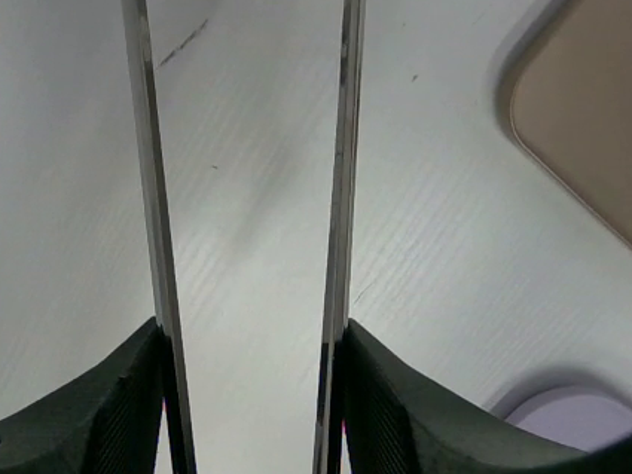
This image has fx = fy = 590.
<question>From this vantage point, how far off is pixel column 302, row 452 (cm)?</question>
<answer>Close to 28.8 cm.</answer>
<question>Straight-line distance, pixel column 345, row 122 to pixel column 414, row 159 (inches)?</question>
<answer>Straight line: 1.3 in.</answer>
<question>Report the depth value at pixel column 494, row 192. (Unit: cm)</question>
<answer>I'd estimate 25.3 cm.</answer>
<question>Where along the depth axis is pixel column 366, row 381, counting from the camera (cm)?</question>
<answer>Somewhere near 10.8 cm.</answer>
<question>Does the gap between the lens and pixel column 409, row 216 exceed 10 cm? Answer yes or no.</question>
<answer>Yes.</answer>
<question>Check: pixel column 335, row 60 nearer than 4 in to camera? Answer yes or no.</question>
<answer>No.</answer>
